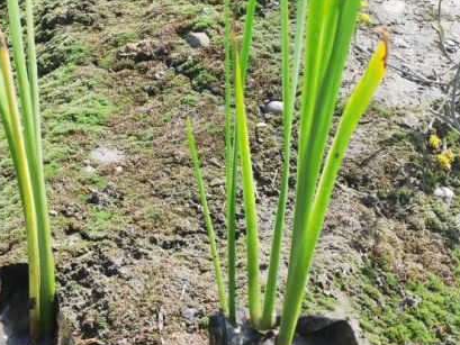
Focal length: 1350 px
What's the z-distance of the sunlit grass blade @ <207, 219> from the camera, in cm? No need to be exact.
103
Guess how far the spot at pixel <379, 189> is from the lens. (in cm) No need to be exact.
143
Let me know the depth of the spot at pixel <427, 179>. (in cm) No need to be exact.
146
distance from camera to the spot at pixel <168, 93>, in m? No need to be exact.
1.54
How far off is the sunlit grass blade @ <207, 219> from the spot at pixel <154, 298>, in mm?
250
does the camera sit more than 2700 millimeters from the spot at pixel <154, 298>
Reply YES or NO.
NO
